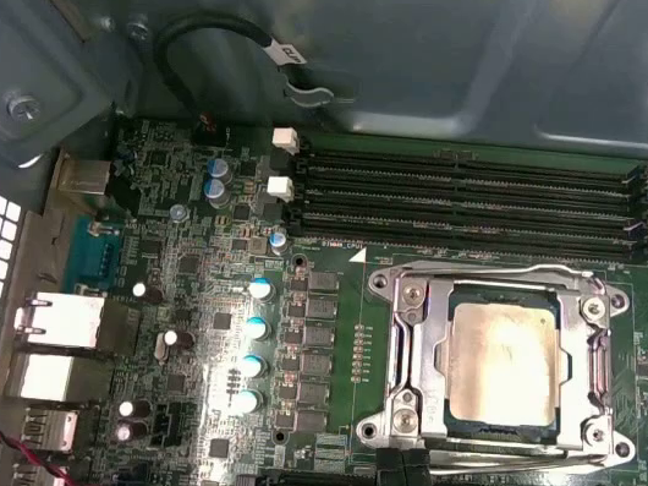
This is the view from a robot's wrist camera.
is the cpu over 0.7 inches wide yes
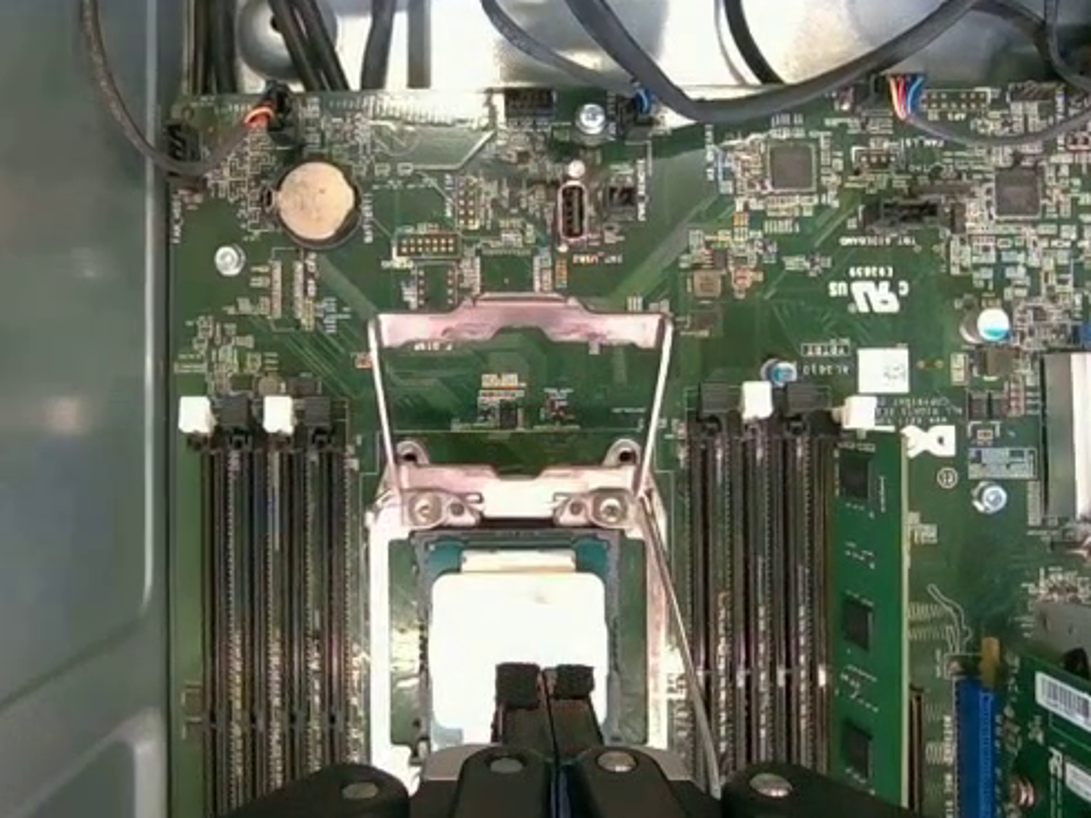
is the round coin battery over 1.5 inches wide no
